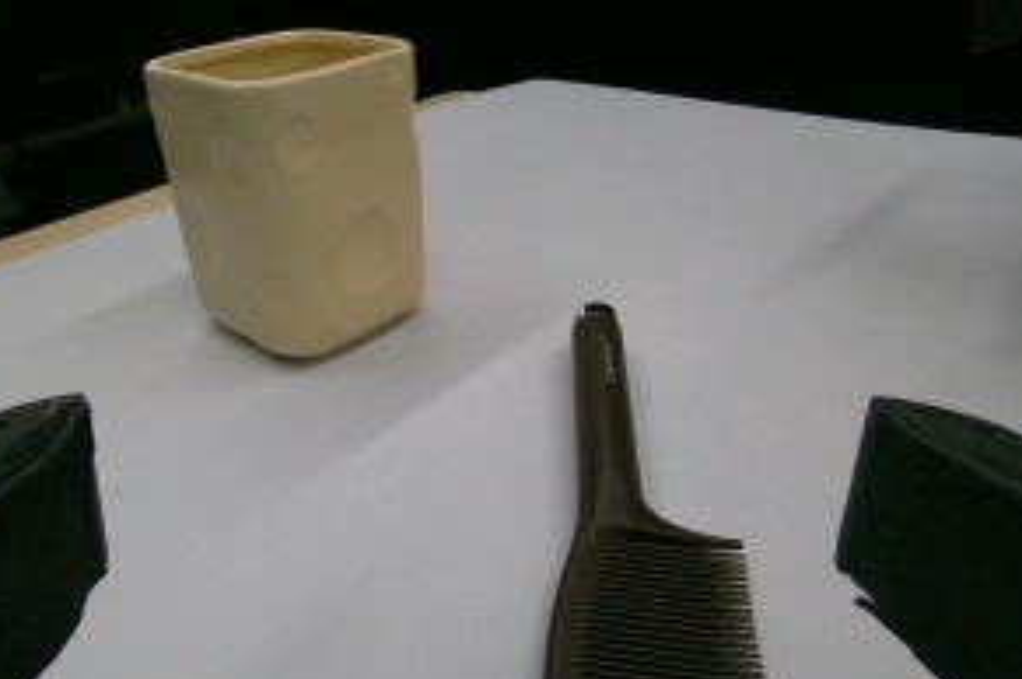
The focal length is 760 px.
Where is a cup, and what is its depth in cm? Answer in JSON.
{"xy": [295, 183], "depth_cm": 26.2}
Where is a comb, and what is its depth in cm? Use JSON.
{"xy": [645, 645], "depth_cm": 18.5}
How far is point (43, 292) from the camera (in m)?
0.38
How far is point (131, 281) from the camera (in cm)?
38.6
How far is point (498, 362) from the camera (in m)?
0.30
